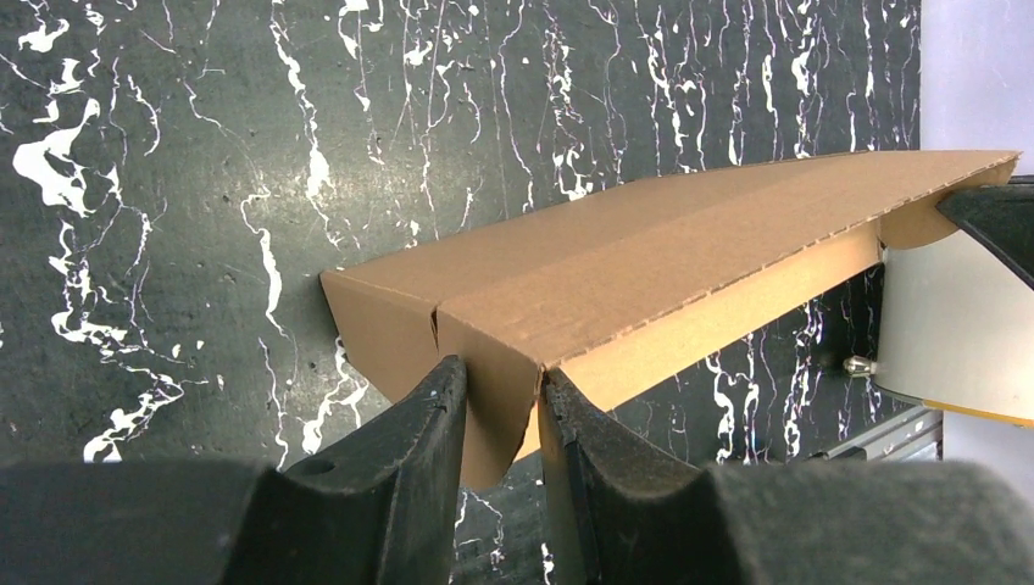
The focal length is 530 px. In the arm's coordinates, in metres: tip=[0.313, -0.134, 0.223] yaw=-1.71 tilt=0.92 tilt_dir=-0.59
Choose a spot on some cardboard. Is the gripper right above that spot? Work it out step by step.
Cardboard: at (612, 285)
Going straight down, the gripper lands at: (338, 302)
Gap right in the picture ~ 0.037 m
Gap up in the picture ~ 0.020 m
Picture right, in the arm's axes = (cos(yaw), sin(yaw)) = (cos(-1.71), sin(-1.71)) = (-0.139, -0.990)
Picture up, in the arm's axes = (-sin(yaw), cos(yaw)) = (0.990, -0.139)
Move = gap right * picture right + gap up * picture up = 0.037 * (-0.139, -0.990) + 0.020 * (0.990, -0.139) = (0.015, -0.039) m
Target = tip + move = (0.313, -0.134) + (0.015, -0.039) = (0.328, -0.173) m
Length of the move = sqrt(0.015**2 + (-0.039)**2) = 0.042 m
Lined up (within 0.02 m)? 0.042 >= 0.02, so no
